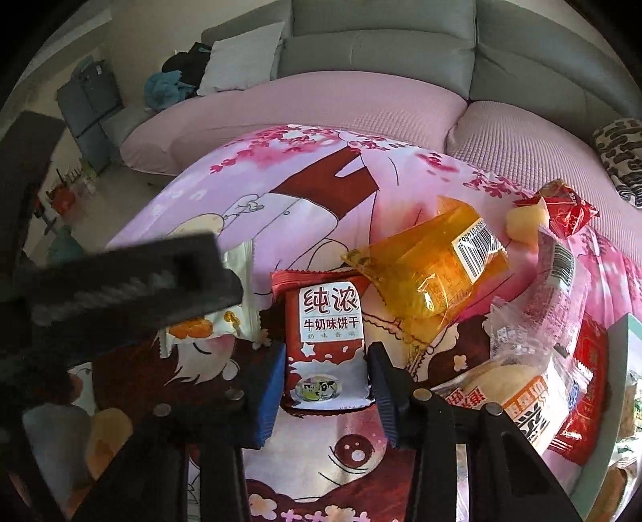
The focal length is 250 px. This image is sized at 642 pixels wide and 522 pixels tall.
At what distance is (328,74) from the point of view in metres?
0.60

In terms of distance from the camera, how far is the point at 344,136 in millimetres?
275

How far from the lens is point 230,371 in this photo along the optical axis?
13.4 centimetres

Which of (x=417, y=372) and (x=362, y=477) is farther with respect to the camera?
(x=417, y=372)

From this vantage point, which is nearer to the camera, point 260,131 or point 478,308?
point 478,308

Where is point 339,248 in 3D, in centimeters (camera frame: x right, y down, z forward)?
(0.9, -2.3, 16.5)

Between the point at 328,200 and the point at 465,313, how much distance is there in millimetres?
134

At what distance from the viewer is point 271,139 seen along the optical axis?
11.36 inches

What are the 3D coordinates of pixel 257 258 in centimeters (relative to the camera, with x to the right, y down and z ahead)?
(-4.8, -1.7, 16.7)

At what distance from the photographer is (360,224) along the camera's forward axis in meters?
0.17

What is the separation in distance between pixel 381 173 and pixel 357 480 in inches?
9.35

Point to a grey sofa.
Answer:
(381, 44)

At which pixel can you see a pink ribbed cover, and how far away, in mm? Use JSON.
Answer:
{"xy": [313, 105], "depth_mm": 411}

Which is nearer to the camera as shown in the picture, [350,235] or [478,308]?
[478,308]

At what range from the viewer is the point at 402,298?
0.12 m

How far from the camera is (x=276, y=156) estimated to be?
25.3cm

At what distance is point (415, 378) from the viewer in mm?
121

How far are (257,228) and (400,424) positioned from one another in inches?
6.41

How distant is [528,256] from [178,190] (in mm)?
368
